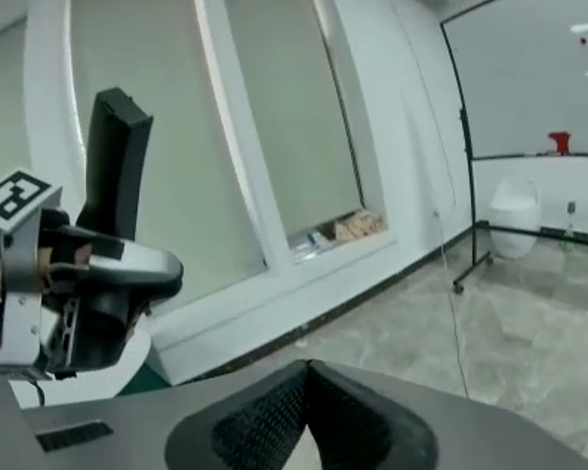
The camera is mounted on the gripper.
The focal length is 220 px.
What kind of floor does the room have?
A shiny grey, marble-look floor

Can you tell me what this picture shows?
A robot arm with a black gripper is on the left, with another black gripper at the bottom edge, in a white-walled room with covered windows and a wheeled whiteboard.

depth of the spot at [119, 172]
143 millimetres.

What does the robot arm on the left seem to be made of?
It seems to be made of silvery metal and black plastic.

